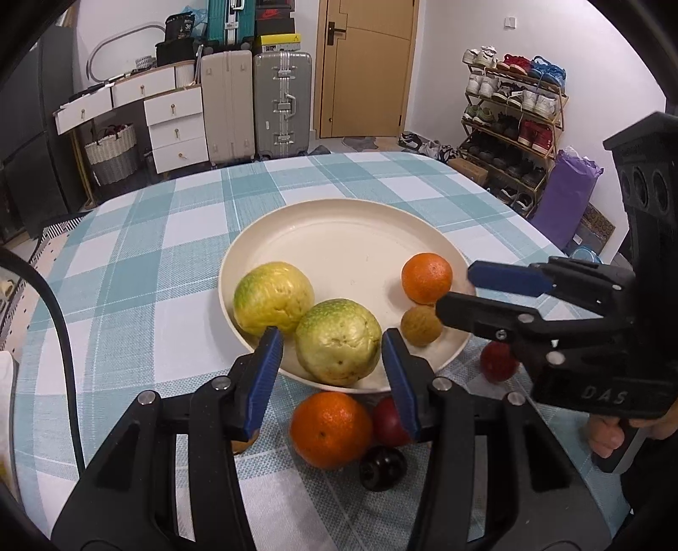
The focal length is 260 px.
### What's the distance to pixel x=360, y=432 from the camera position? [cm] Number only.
12.2

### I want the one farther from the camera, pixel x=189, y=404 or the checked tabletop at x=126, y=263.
checked tabletop at x=126, y=263

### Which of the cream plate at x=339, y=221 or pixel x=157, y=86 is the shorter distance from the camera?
cream plate at x=339, y=221

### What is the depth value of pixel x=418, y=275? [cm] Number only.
21.6

